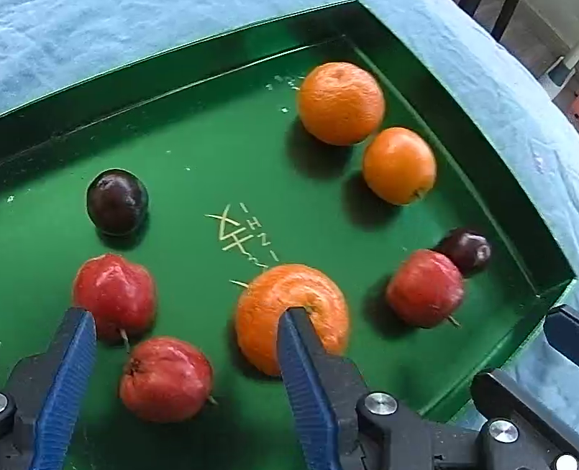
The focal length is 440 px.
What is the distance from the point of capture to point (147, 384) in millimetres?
144

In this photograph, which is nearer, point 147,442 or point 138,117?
point 147,442

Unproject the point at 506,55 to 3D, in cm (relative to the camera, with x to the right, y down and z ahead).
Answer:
(20.8, -15.3, 34.5)

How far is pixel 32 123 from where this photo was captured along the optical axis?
0.18m

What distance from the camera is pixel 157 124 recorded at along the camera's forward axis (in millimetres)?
217

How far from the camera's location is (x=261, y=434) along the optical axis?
172 millimetres

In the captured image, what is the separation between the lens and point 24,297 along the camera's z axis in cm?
16.7

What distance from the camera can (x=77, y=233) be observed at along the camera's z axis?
185 mm

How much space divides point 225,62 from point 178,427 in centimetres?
19.1

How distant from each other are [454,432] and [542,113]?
30.5 centimetres

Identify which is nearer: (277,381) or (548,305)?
(277,381)

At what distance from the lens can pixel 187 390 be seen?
14.9cm

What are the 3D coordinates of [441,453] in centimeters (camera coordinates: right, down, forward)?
(3.3, 4.3, 7.8)

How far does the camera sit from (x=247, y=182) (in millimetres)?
216

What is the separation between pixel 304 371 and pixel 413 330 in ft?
0.41

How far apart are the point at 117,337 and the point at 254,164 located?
0.361ft
